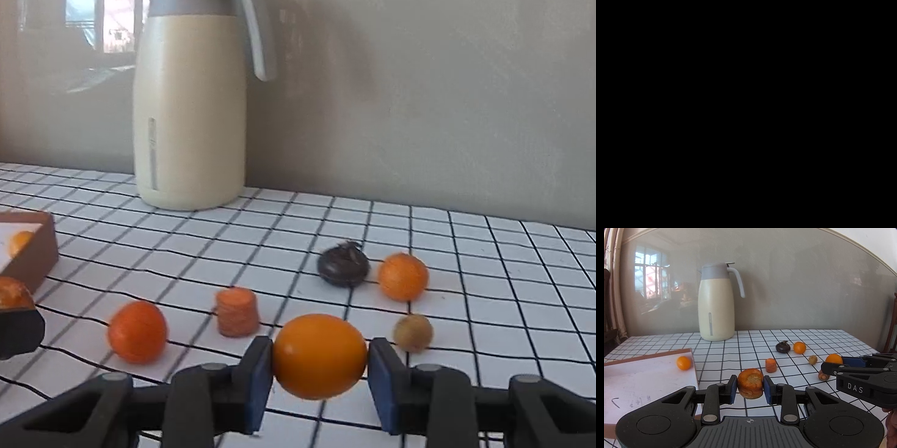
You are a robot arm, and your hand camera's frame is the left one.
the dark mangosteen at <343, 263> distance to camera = 37 cm.
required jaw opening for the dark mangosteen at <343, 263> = 4 cm.
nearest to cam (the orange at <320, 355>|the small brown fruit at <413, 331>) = The orange.
